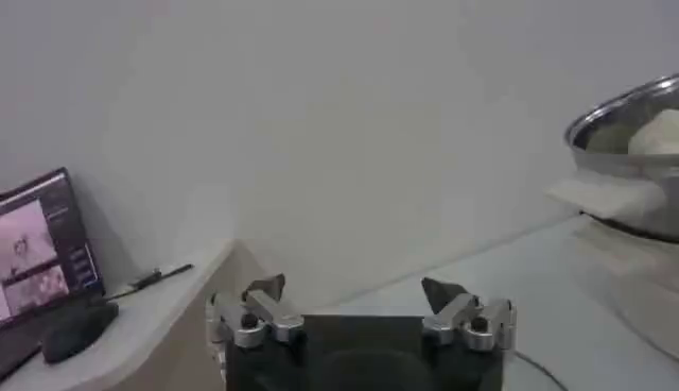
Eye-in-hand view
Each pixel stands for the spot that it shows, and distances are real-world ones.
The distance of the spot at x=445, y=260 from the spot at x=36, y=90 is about 80 cm.
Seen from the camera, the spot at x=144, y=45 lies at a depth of 59 cm.
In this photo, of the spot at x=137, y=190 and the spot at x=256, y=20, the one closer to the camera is the spot at x=256, y=20.
